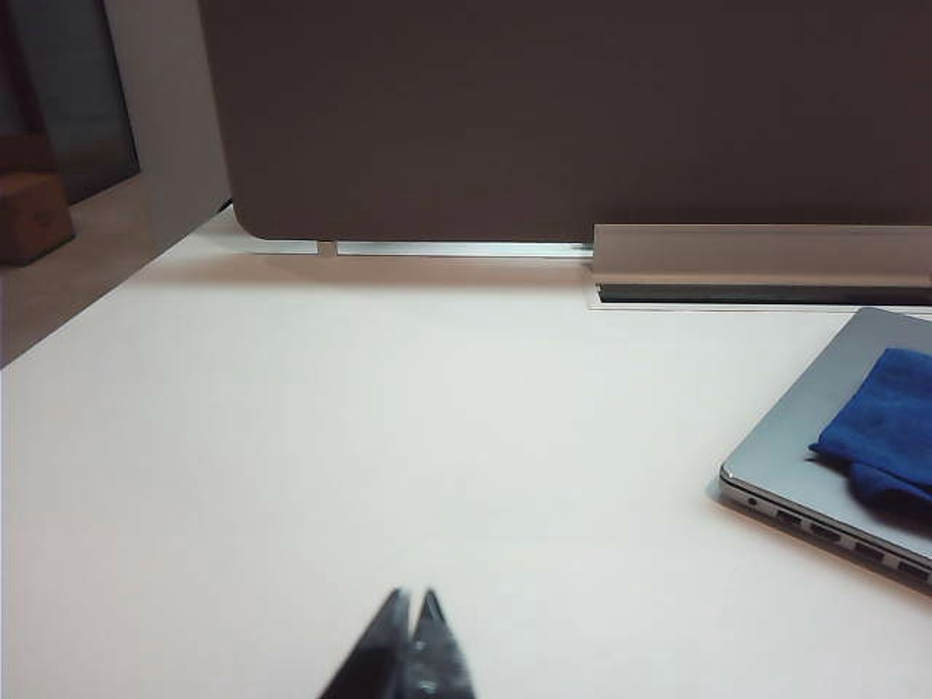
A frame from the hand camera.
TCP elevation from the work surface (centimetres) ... 18.9
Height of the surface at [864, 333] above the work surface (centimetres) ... 2.1
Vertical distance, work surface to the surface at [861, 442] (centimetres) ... 3.5
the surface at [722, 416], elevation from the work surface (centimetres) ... 0.0
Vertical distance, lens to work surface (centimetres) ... 26.6
